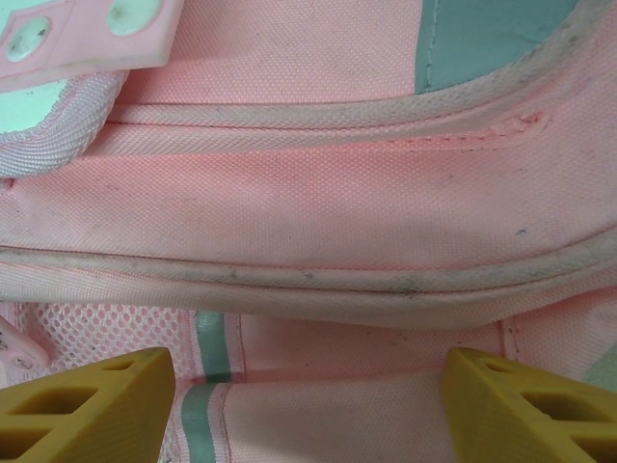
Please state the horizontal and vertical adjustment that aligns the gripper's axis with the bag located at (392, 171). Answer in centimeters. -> 1.9 centimeters to the right, 4.5 centimeters up
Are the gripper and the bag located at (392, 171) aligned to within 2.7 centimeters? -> nope
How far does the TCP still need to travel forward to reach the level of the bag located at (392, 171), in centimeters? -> 1.5 centimeters
